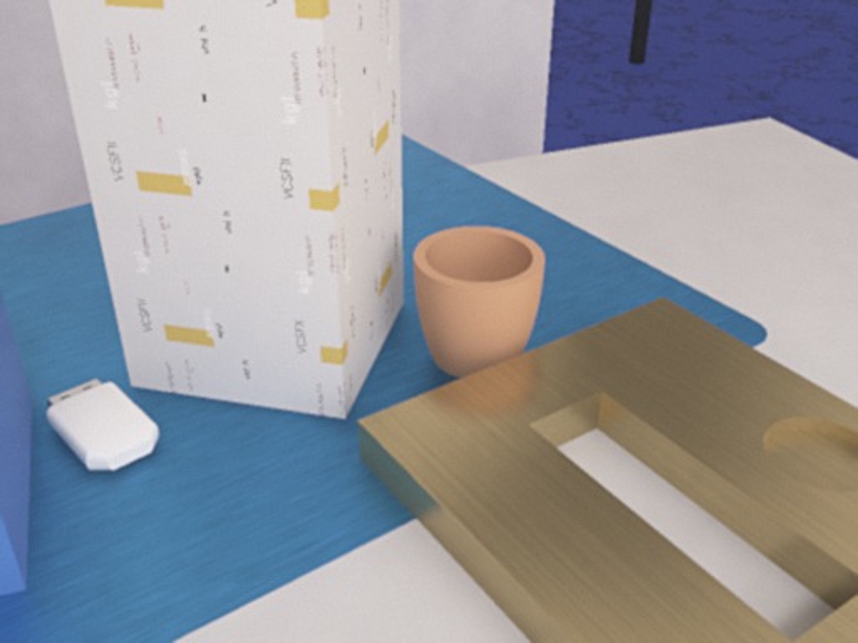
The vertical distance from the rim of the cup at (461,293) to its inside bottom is 1.7 inches.
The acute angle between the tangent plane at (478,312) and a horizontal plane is 87°.
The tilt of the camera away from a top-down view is 58°.
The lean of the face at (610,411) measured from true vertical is 1°.
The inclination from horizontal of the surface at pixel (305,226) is 90°.
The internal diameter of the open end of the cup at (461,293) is 1.6 inches.
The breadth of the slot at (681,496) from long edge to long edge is 1.3 inches.
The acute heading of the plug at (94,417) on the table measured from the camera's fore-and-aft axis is 42°.
